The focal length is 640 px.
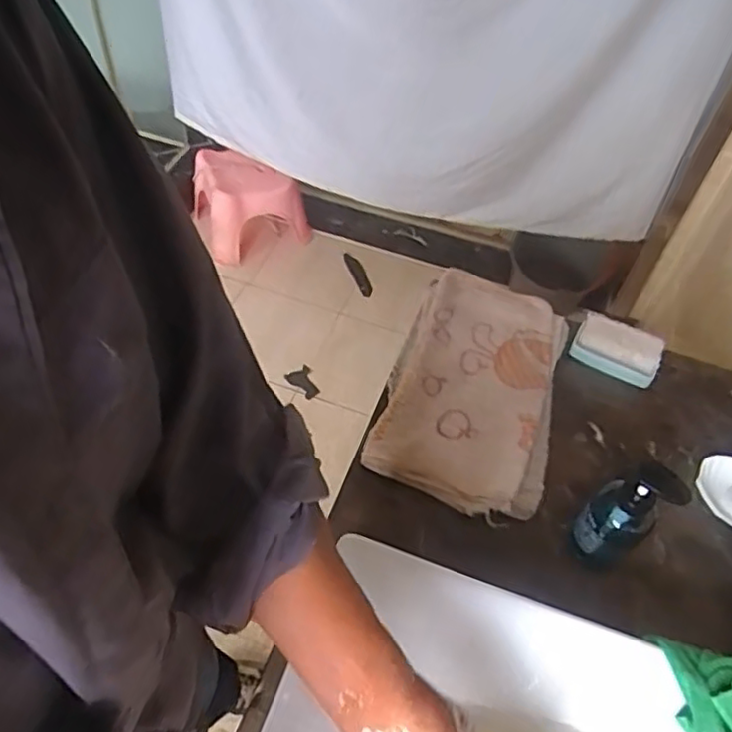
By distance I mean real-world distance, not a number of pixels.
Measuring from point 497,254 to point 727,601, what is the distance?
2041mm

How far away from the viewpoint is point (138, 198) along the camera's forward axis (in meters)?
0.309

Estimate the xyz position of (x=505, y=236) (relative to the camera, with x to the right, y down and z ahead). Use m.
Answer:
(0.570, -0.529, 2.599)

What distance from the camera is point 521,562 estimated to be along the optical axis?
29.76 inches

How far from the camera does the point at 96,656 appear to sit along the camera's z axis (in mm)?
230

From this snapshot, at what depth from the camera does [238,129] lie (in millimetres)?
2143

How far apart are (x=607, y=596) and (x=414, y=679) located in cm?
37.5

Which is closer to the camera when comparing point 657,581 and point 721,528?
point 657,581

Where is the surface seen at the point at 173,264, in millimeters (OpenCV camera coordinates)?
(-99, -53, 329)

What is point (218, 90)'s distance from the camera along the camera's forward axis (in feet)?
6.714

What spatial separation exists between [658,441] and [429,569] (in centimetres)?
47.4

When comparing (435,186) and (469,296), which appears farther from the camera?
(435,186)

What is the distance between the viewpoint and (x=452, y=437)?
81.4 centimetres

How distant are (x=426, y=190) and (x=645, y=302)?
78.4 cm

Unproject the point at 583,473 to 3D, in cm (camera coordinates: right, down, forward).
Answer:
(29.3, 14.5, 85.9)

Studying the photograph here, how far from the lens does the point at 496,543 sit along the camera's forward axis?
0.769m

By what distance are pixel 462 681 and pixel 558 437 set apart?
418 mm

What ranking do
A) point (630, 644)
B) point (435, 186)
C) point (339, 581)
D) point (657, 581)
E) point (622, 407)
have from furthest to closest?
point (435, 186) → point (622, 407) → point (657, 581) → point (630, 644) → point (339, 581)

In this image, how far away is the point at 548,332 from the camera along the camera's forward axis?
982 mm

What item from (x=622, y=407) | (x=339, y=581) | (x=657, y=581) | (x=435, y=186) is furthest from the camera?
(x=435, y=186)

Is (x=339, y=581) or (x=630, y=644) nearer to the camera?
(x=339, y=581)

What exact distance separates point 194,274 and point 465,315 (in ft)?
2.296

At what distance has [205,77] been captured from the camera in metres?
2.026
